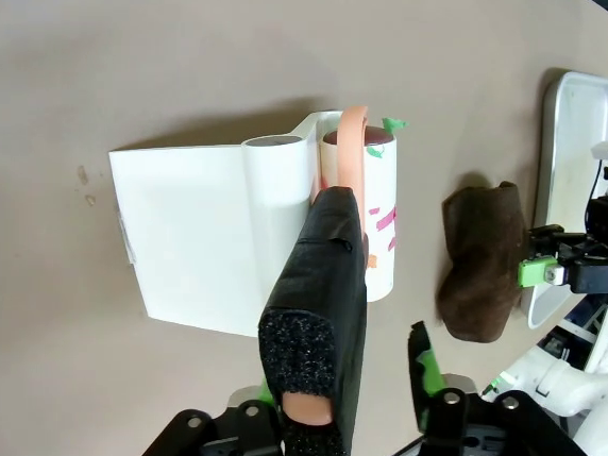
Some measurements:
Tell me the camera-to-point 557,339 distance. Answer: 187.5cm.
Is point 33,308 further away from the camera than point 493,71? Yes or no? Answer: No.
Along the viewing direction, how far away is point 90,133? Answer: 17.7cm.
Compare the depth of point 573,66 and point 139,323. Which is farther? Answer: Point 573,66.
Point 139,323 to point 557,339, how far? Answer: 237.7cm.
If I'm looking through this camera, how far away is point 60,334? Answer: 19.8cm.
